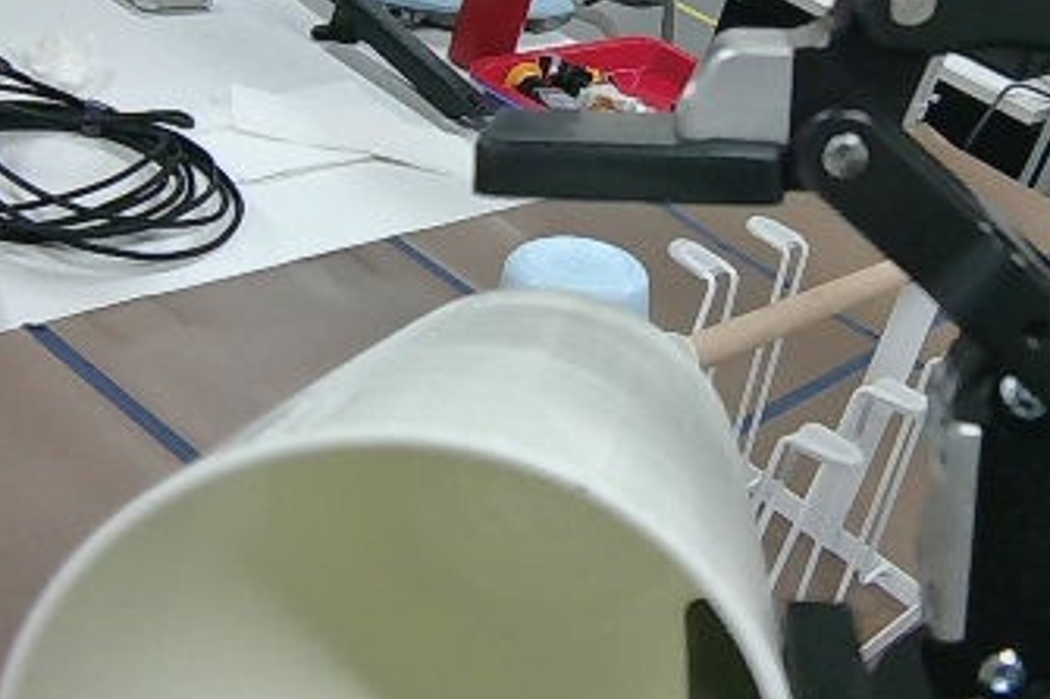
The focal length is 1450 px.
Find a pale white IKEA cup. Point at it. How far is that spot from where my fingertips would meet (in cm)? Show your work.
Where the fingertips would meet: at (791, 690), depth ≈ 16.0 cm
Pale white IKEA cup: at (402, 603), depth ≈ 20.0 cm
Forward = object depth - fingertip depth = 20.0 - 16.0 = 4.0 cm
Right of the fingertips ≈ -5.0 cm
Down from the fingertips ≈ 0.2 cm
Straight-line distance = sqrt(forward^2 + right^2 + down^2) = sqrt(4.0^2 + (-5.0)^2 + 0.2^2) = 6.4 cm
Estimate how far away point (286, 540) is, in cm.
18.8
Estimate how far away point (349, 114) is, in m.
1.21
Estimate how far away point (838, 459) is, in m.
0.50
